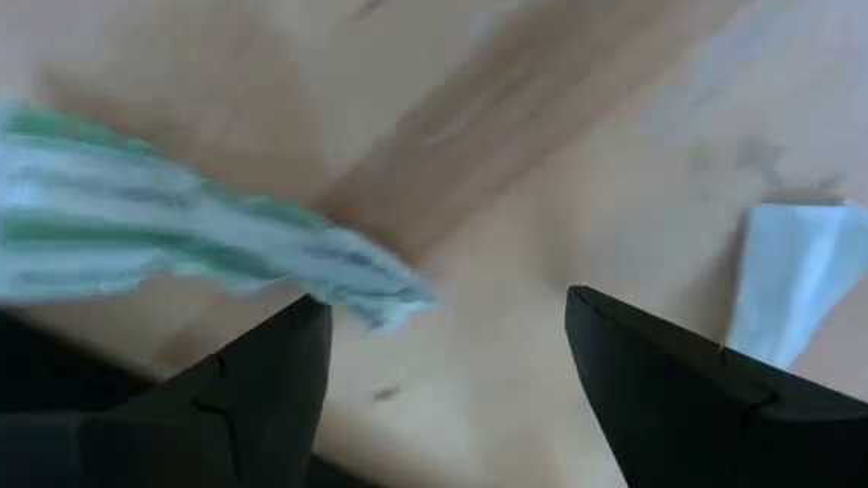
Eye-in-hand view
Suppose the robot spins its wrist half a turn around the camera's viewing axis. Would the white packet @ (x=800, y=266) then appear right or left of the flat green-and-white striped packet @ (x=169, y=237)? Answer: Left.
If the camera photo were rotated 360 degrees, which side of the white packet @ (x=800, y=266) would the flat green-and-white striped packet @ (x=169, y=237) appear on: right or left? Answer: Left.
